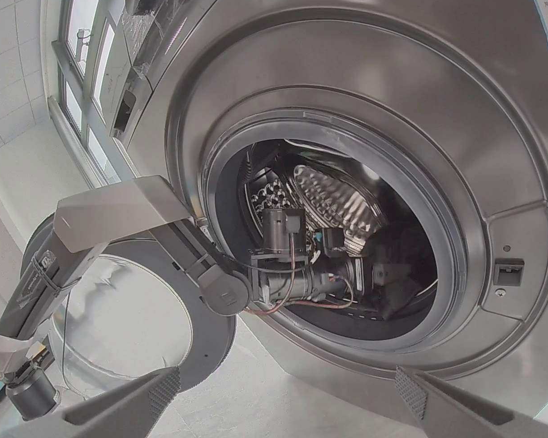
the point at <66, 257> observed depth = 19 centimeters
deeper object, the point at <84, 225> vs the point at <385, 197> = the point at <385, 197>
depth to the point at <369, 343> = 27 centimeters
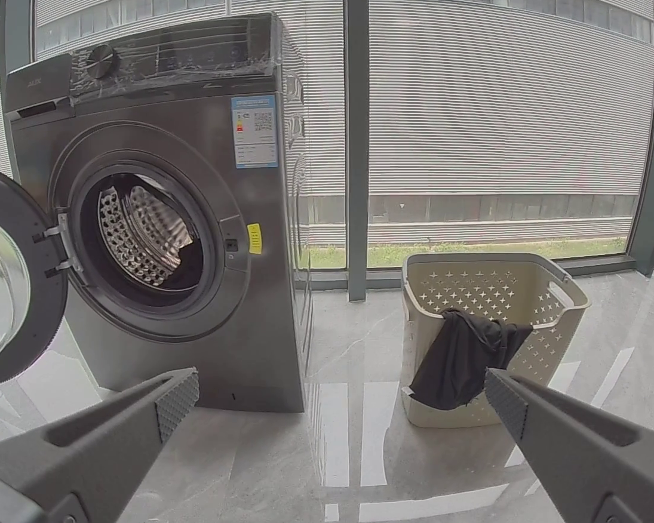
the point at <589, 380> observed depth = 73 centimeters
deeper object, the point at <478, 85> vs the point at <75, 191> = the point at <478, 85>
depth to the point at <236, 347> = 64 centimeters
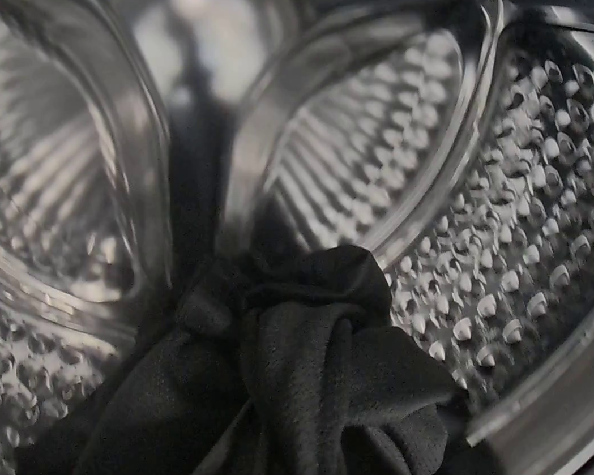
the point at <124, 150> observed depth = 16 centimeters
deeper object, the point at <240, 56> vs the point at <188, 189> = the point at <188, 189>
depth to the point at <53, 25> = 11 centimeters
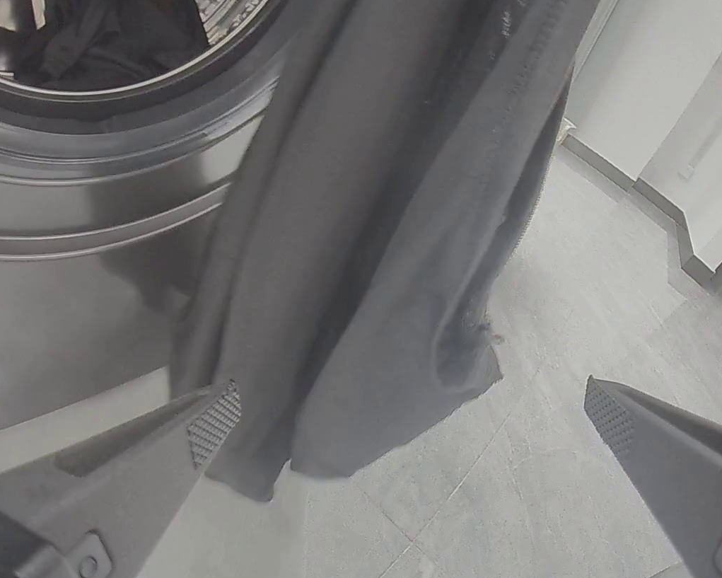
the point at <257, 75> observed depth = 24 centimeters
deeper object, the point at <184, 29> vs the point at <600, 163> = the point at <600, 163>
depth to the point at <84, 163> = 20 centimeters
